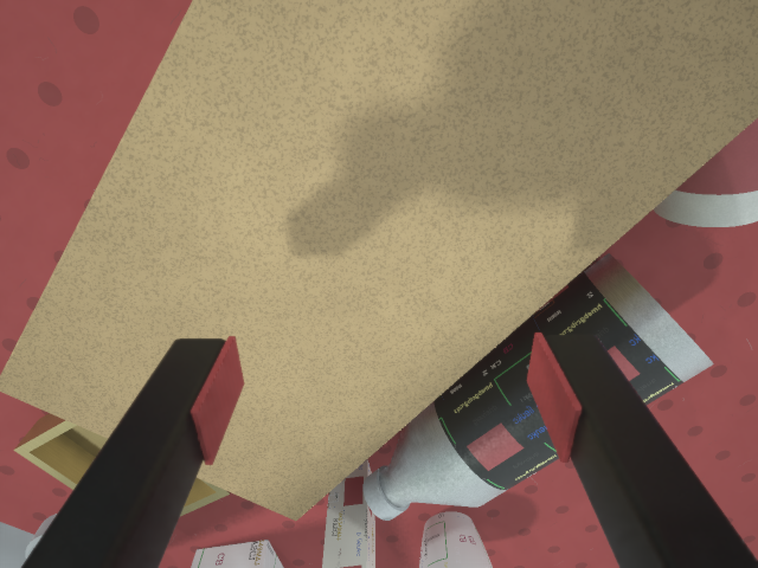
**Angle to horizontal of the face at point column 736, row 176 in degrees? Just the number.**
14

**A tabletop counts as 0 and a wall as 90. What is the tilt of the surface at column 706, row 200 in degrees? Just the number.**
37

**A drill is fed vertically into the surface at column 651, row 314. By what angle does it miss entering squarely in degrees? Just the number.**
43

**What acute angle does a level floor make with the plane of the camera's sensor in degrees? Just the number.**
30

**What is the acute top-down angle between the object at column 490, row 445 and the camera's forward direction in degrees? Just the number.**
45

